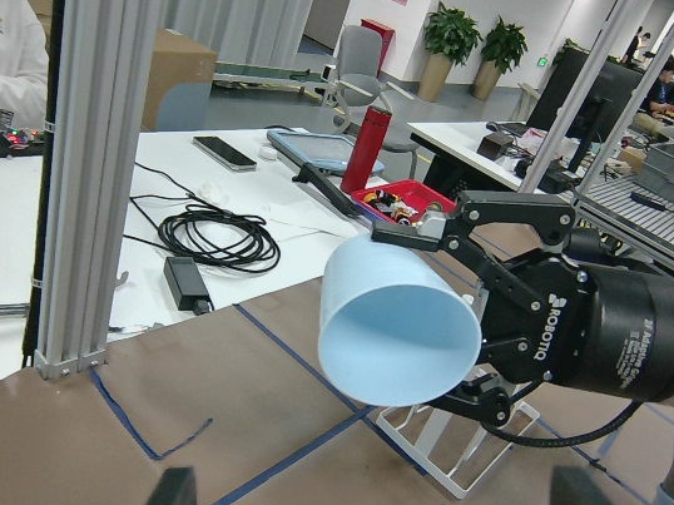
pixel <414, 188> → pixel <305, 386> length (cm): 97.6
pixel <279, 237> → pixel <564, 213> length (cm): 88.0
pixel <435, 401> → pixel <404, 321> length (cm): 5.5
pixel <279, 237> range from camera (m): 1.184
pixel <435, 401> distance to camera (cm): 36.5
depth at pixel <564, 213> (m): 0.339
